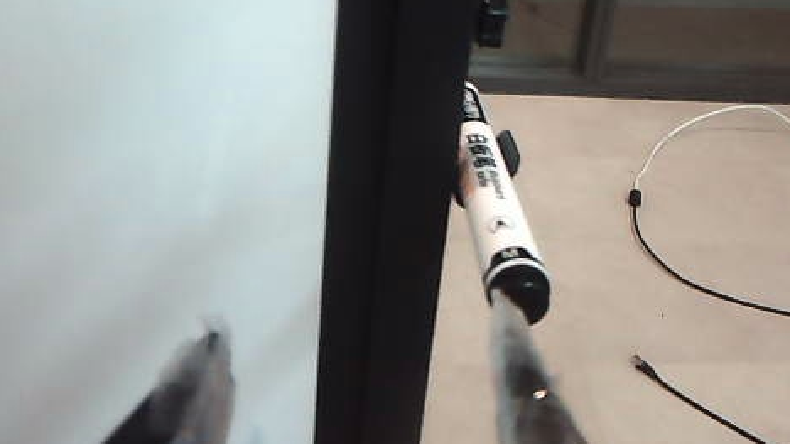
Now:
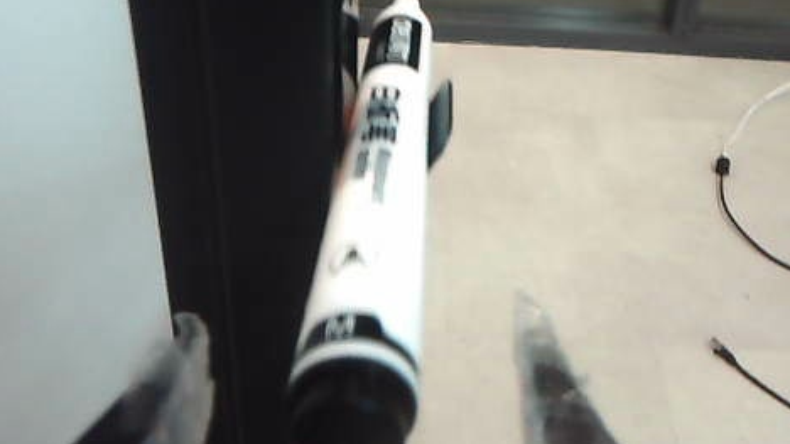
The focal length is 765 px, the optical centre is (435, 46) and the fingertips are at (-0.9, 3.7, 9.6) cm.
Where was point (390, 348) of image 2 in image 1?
[535, 261]
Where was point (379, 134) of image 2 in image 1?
[484, 162]
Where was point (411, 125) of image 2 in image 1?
[496, 155]
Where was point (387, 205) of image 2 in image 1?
[506, 198]
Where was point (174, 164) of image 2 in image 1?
[348, 187]
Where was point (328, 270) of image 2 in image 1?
[488, 232]
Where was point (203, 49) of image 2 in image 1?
[390, 115]
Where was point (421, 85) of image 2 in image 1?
[490, 131]
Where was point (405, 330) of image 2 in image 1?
[538, 255]
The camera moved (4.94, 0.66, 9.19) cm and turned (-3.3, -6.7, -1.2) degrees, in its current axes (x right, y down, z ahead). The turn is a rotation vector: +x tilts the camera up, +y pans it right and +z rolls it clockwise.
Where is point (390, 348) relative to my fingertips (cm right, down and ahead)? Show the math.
In image 1: (535, 261)
Lens distortion: small
With the camera's turn undone = (535, 261) rotated by (3.3, 6.7, 1.2) degrees = (622, 221)
Shift in x = 622 - 390 = 232 px
Pixels from centre = 622 - 435 = 187 px
Depth = (focal length · move right - pixels from centre · move ahead) / shift = (765 · 4.94 - 187 · 9.19) / 232 = (3779.1 - 1718.53) / 232 = 2060.57 / 232 = 8.9 cm
Right of the camera = (x - centre x) · depth / focal length = (390 - 435) · 8.9 / 765 = -0.5 cm
Down from the camera = (y - centre y) · depth / focal length = (348 - 46) · 8.9 / 765 = 3.5 cm
From the fingertips = (right, down, depth) - fingertips = (-0.5, 3.5, 8.9) - (-0.9, 3.7, 9.6) = (0.4, -0.2, -0.7) cm
Between the fingers? yes
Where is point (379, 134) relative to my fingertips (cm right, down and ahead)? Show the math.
In image 1: (484, 162)
Lens distortion: small
With the camera's turn undone = (484, 162) rotated by (3.3, 6.7, 1.2) degrees = (572, 120)
Shift in x = 572 - 379 = 193 px
Pixels from centre = 572 - 435 = 137 px
Depth = (focal length · move right - pixels from centre · move ahead) / shift = (765 · 4.94 - 137 · 9.19) / 193 = (3779.1 - 1259.03) / 193 = 2520.07 / 193 = 13.1 cm
Right of the camera = (x - centre x) · depth / focal length = (379 - 435) · 13.1 / 765 = -1.0 cm
Down from the camera = (y - centre y) · depth / focal length = (134 - 46) · 13.1 / 765 = 1.5 cm
From the fingertips = (right, down, depth) - fingertips = (-1.0, 1.5, 13.1) - (-0.9, 3.7, 9.6) = (-0.1, -2.2, 3.5) cm
Between the fingers? no
